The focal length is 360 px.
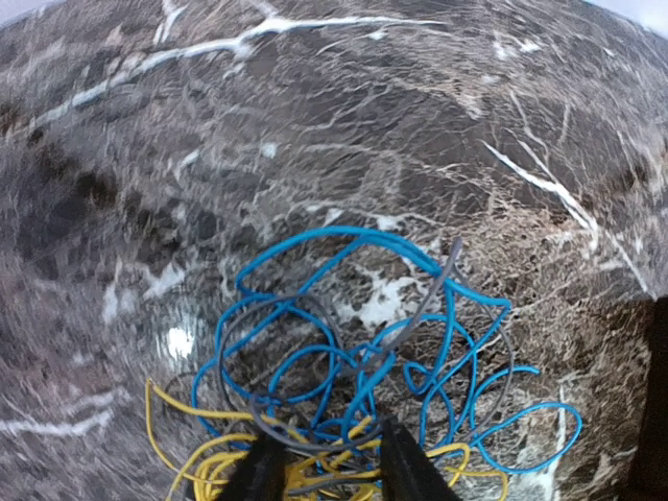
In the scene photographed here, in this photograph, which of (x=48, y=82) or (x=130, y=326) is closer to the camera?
(x=130, y=326)

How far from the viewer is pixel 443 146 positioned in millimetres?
158

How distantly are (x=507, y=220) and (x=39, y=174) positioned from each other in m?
0.24

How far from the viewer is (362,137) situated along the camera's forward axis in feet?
0.52

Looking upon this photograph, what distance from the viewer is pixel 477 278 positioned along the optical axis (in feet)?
0.47

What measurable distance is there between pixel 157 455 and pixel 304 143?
0.15 metres

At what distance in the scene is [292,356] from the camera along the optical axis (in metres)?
0.13

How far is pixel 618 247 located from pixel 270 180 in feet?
0.61

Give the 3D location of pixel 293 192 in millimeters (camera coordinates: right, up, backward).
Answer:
(-13, 25, -150)

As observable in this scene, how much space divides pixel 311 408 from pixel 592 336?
13.9 centimetres

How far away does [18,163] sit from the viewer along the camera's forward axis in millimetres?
149

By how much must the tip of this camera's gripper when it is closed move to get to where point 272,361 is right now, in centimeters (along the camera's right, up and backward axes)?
(-2.3, 1.2, -4.1)

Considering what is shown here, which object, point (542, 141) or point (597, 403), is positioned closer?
point (597, 403)

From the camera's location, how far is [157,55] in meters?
0.17

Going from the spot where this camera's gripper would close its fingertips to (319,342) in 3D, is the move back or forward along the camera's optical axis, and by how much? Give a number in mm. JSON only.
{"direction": "forward", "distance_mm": 43}

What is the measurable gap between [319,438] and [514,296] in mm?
101

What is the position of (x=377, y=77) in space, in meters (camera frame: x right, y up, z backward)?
(0.026, 0.088, -0.166)

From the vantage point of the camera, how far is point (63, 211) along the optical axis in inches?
5.67

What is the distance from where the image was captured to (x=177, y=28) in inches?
6.76

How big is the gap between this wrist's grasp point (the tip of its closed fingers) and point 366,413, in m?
0.04

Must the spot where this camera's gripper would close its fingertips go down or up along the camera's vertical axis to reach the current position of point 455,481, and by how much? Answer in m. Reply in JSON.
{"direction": "down", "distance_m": 0.043}

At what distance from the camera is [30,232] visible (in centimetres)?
14.1

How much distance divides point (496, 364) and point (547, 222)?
74mm

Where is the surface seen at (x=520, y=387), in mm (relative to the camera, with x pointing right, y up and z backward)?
(86, -60, -134)
